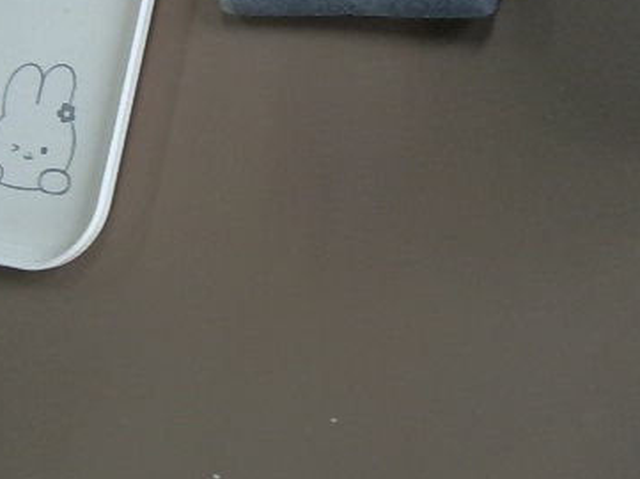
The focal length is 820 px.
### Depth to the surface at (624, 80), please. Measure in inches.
11.8

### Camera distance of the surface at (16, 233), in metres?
0.389

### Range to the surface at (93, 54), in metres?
0.386

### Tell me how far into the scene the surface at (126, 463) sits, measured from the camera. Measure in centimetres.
35.4

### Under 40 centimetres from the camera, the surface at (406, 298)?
Yes

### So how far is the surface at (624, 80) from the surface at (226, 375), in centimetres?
19.4

